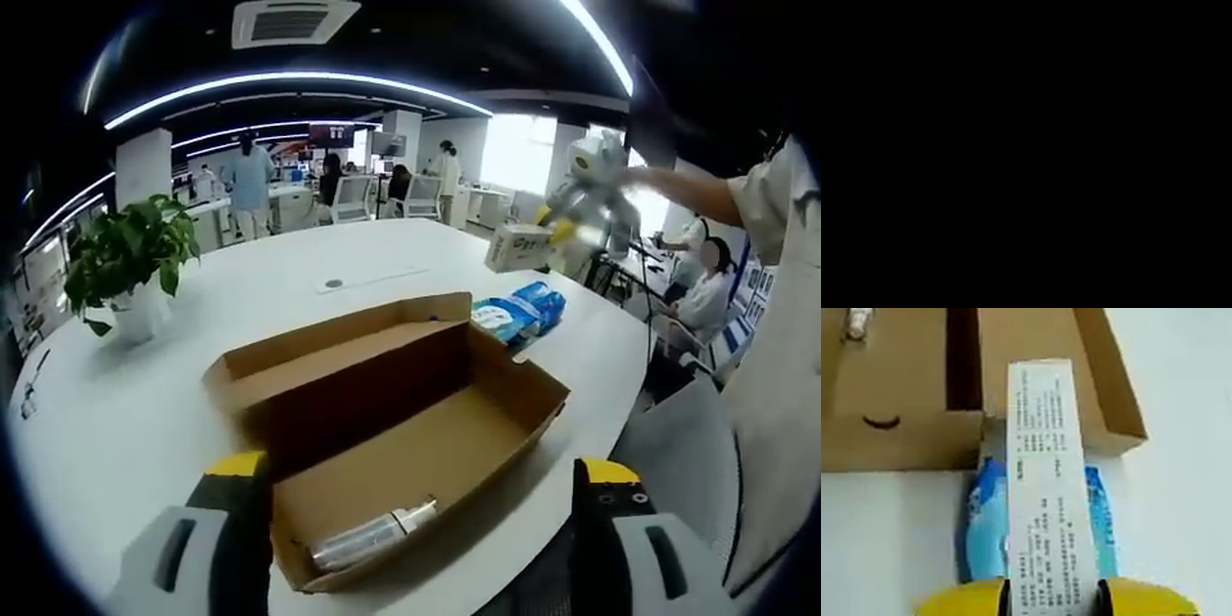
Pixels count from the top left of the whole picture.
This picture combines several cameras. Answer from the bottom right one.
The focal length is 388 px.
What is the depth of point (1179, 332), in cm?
53.0
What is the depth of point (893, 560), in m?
0.28
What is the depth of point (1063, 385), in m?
0.15
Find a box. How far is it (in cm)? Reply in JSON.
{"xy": [955, 345], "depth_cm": 42.2}
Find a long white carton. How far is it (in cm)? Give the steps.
Location: (1045, 510)
Edge pixels: (1008, 514), (1089, 509)
Span in pixels = √((1089 − 1008)² + (514 − 509)²) = 81 px
Physical span ≈ 2.6 cm
Depth = focal length × physical span ÷ span in pixels = 388 × 2.6 ÷ 81 = 12.5 cm
